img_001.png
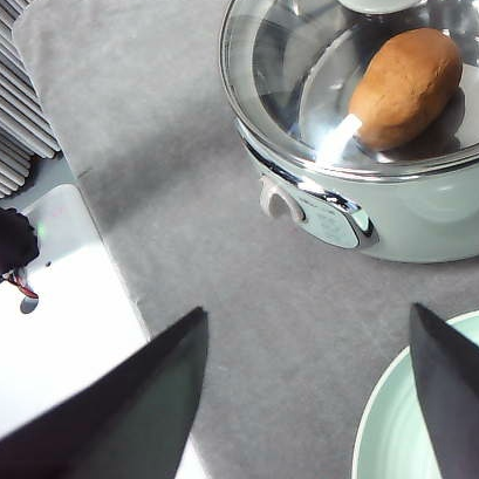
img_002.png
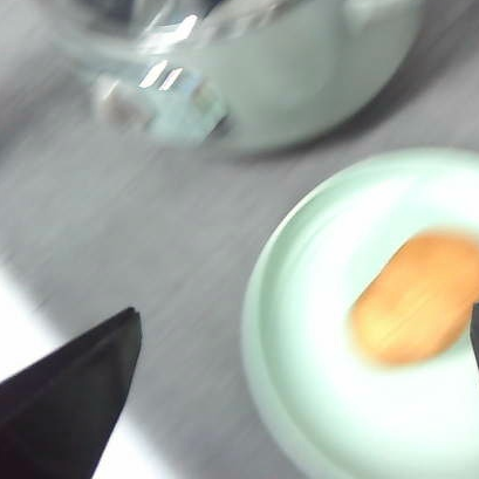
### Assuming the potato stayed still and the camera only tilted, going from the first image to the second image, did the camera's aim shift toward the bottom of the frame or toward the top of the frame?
toward the top of the frame

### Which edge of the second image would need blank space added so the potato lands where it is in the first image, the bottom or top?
bottom

